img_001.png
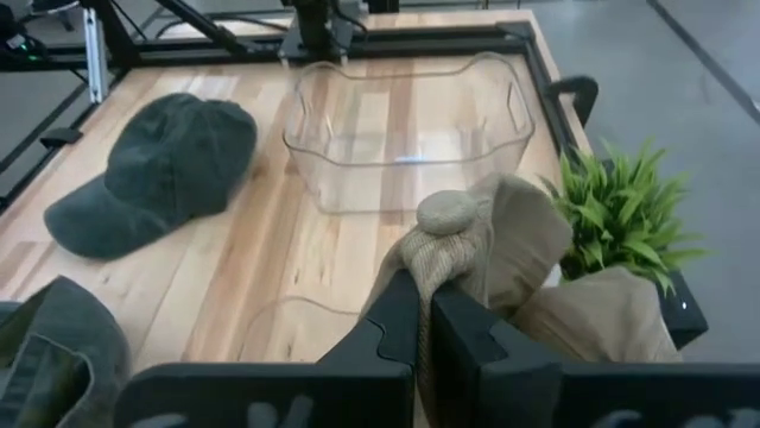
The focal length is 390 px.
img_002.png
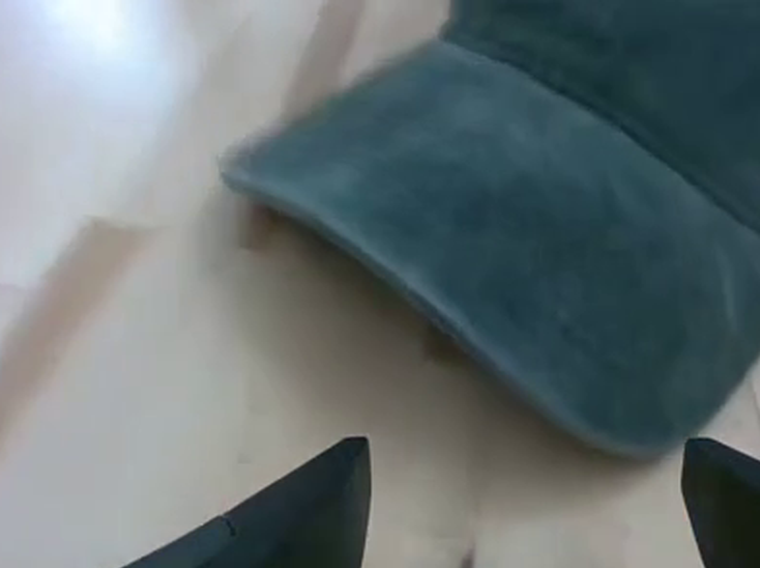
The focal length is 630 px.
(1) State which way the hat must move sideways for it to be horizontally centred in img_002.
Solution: left
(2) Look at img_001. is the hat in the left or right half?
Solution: left
